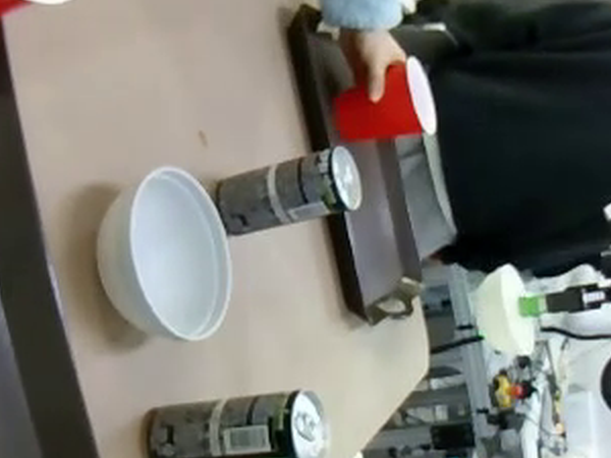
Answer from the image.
Is point (367, 424) at less than 100 cm from the camera? -> yes
Is point (424, 446) at less than 360 cm from the camera? -> yes
Is point (261, 375) at less than 36 cm from the camera? -> no
Is point (345, 367) at less than 40 cm from the camera? -> no
Is point (479, 387) at less than 400 cm from the camera? -> yes
Is point (151, 106) at less than 80 cm from the camera? -> yes
So how far is point (151, 106) from point (424, 446)? [centimetres] Leave out the unit. -> 246.3
How far does the camera sit from point (247, 294)? [centimetres] Leave out the unit. -> 62.8
